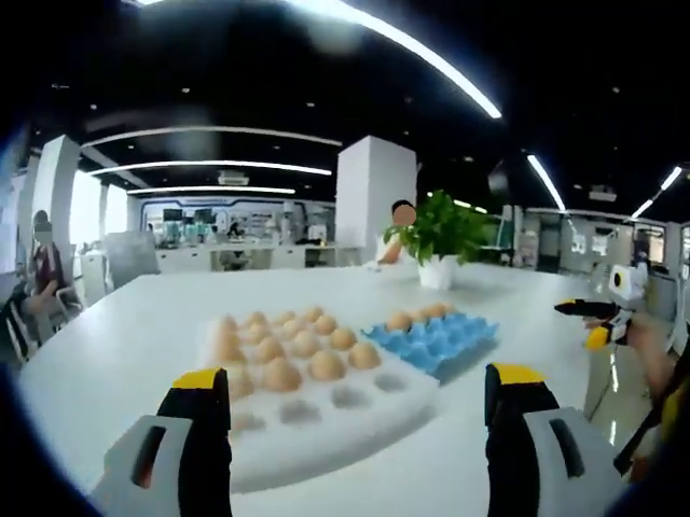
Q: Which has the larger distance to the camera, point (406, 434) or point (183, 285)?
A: point (183, 285)
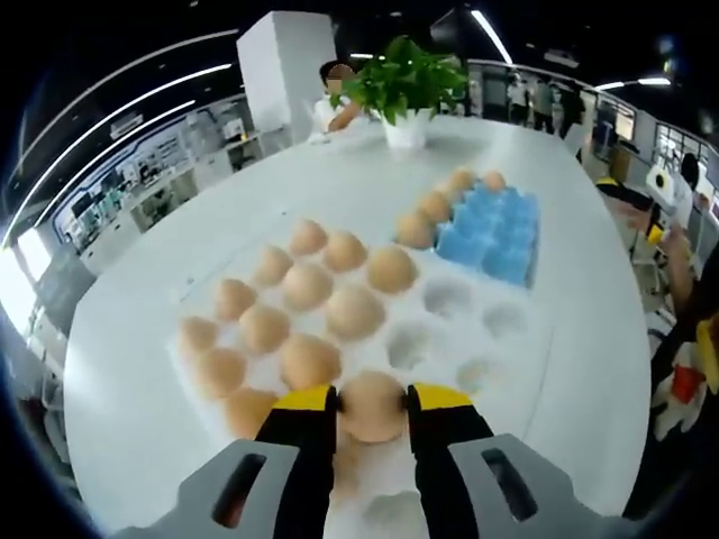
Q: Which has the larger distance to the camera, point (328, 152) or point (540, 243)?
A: point (328, 152)
